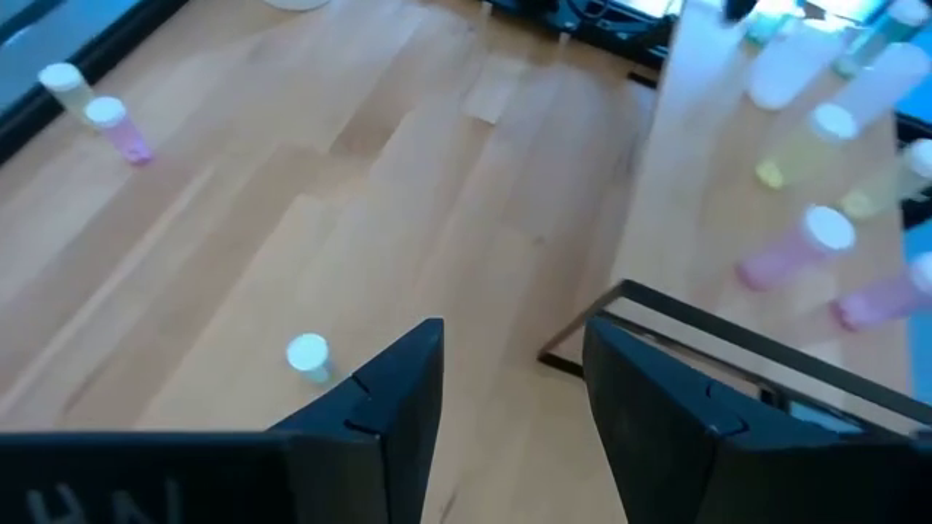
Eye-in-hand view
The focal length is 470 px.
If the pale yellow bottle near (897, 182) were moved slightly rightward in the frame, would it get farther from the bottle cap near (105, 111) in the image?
yes

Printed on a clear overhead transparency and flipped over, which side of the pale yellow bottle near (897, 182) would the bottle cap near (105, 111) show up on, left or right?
right

